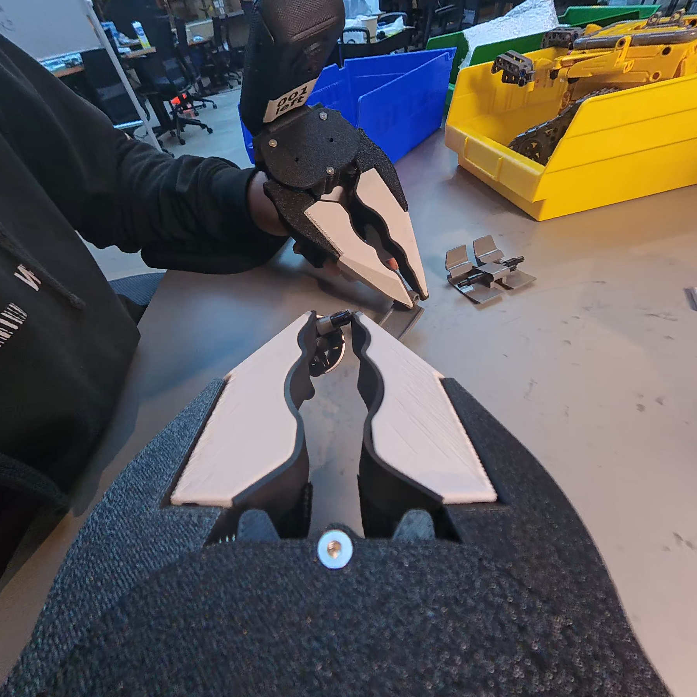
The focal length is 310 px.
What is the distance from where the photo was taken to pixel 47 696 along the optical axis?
3.7cm

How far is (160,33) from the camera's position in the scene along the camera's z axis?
3.218 meters

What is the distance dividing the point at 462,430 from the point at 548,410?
14.1cm

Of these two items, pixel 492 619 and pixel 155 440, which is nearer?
pixel 492 619

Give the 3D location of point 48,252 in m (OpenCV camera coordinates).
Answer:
(-0.217, -0.070, 0.220)

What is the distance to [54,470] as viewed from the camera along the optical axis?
181 millimetres

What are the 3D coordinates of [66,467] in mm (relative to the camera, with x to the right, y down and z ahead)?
(-173, 73, 188)

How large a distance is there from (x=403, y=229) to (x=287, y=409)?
186mm

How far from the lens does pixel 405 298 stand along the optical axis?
0.747ft

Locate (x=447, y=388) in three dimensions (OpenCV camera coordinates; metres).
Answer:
(0.029, 0.011, 0.092)

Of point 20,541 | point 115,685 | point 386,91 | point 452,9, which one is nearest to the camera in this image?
point 115,685

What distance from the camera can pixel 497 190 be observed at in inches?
14.45

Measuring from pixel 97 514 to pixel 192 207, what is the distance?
0.339 metres

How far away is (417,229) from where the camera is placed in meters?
0.343

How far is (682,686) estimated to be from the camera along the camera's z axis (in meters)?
0.114

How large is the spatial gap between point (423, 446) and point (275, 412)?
3.8cm

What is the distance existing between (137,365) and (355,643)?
28.3 centimetres

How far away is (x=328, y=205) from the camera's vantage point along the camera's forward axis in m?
0.221

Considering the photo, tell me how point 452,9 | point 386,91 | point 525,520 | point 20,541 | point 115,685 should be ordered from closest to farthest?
point 115,685
point 525,520
point 20,541
point 386,91
point 452,9

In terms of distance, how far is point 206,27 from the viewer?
14.944ft

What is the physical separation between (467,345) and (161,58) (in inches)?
192.89

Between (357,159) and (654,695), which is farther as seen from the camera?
(357,159)

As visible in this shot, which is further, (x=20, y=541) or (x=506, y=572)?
(x=20, y=541)
